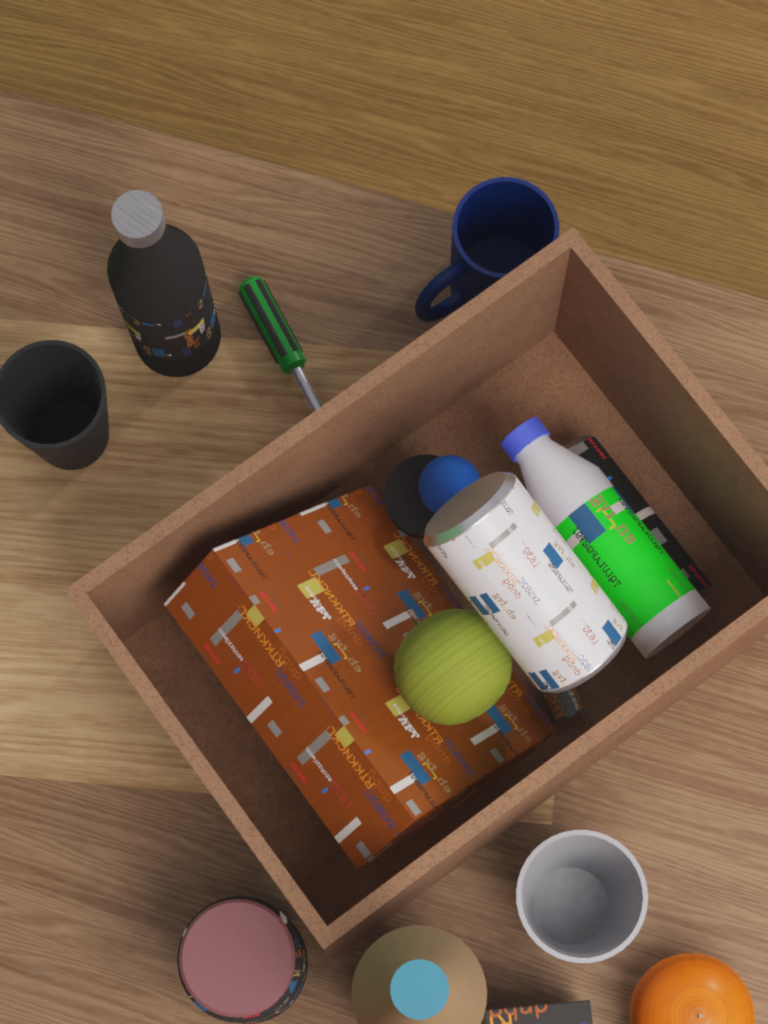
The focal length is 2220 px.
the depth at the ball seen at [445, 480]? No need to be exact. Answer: 139 centimetres or so.
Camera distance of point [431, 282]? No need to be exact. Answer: Depth: 144 centimetres.
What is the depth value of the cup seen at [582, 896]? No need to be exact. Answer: Approximately 143 centimetres.
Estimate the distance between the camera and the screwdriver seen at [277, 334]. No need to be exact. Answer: Somewhere near 151 centimetres.
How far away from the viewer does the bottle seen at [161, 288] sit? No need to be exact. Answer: About 137 centimetres from the camera.
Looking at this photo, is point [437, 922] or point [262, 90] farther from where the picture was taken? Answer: point [262, 90]
